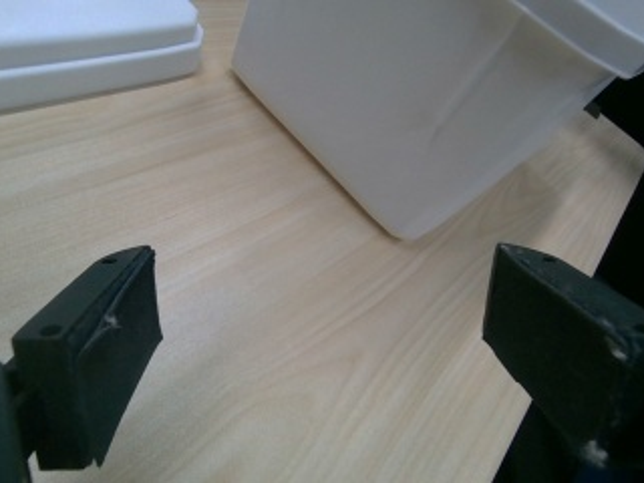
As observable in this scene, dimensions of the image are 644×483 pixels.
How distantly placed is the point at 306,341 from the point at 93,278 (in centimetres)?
12.3

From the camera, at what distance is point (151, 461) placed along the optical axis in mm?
137

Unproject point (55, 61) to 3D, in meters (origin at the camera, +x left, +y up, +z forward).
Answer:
(0.124, 0.084, 0.191)

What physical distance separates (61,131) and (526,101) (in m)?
0.204

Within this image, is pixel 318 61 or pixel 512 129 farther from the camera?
pixel 318 61

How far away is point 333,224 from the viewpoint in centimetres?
24.0

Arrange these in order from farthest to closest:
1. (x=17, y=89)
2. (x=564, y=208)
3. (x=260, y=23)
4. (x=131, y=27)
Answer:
(x=564, y=208)
(x=260, y=23)
(x=131, y=27)
(x=17, y=89)

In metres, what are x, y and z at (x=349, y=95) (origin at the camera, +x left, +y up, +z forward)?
(-0.014, 0.076, 0.229)

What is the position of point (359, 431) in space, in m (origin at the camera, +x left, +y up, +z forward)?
(-0.014, -0.076, 0.177)

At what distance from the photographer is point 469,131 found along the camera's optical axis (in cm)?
20.1

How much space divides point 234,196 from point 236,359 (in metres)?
0.086

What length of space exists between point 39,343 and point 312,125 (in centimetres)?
21.2

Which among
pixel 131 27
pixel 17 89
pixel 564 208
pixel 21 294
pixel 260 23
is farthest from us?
pixel 564 208

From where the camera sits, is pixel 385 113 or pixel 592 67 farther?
pixel 385 113

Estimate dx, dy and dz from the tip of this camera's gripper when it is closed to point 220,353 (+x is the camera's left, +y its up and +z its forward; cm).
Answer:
(3.9, -3.6, 5.5)

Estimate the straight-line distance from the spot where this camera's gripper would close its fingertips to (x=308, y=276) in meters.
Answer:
0.098

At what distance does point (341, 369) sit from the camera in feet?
0.618

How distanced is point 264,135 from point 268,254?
0.282ft

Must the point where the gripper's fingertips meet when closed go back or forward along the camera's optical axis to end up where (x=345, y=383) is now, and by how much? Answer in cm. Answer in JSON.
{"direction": "forward", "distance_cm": 7.1}

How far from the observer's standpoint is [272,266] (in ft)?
0.672

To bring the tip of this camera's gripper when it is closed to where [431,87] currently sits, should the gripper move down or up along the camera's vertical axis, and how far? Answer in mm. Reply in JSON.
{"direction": "up", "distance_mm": 77}

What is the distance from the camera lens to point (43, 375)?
60 millimetres

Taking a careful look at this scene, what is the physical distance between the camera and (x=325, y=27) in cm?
22.2

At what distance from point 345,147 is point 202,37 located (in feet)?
0.353

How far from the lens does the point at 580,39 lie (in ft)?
0.525

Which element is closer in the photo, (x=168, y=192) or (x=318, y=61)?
(x=168, y=192)

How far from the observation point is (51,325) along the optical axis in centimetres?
6.3
